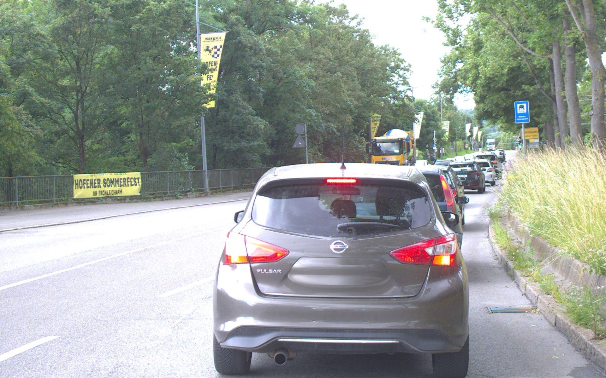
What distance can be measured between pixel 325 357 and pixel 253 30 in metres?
51.3

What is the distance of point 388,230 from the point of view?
23.1 ft

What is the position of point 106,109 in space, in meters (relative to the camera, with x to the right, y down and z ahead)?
(-8.23, -3.17, 45.76)

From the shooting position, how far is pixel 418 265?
7.03m

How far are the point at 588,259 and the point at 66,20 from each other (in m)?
45.3

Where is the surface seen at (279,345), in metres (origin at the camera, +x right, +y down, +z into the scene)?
(-0.14, 1.02, 6.89)

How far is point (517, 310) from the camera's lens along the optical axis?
11394 mm

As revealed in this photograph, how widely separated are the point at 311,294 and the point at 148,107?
1655 inches

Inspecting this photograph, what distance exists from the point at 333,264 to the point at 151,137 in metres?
41.5

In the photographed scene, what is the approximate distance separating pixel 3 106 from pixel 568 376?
111 feet

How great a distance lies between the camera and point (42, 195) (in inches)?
1758

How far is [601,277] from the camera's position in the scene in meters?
10.3

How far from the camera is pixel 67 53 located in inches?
1727

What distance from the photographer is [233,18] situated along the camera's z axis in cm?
5678

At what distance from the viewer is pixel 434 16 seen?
38942 mm

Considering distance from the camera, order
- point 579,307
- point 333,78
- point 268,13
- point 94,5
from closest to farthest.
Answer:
1. point 579,307
2. point 94,5
3. point 268,13
4. point 333,78

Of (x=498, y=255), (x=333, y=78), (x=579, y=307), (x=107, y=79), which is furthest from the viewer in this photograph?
(x=333, y=78)

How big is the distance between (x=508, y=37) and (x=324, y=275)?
137 feet

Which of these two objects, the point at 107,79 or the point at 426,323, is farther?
the point at 107,79

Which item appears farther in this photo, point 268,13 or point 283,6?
point 283,6

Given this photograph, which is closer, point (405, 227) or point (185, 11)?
point (405, 227)

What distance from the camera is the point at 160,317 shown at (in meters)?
10.8

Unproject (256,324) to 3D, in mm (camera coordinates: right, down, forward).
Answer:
(-290, 907, 7058)
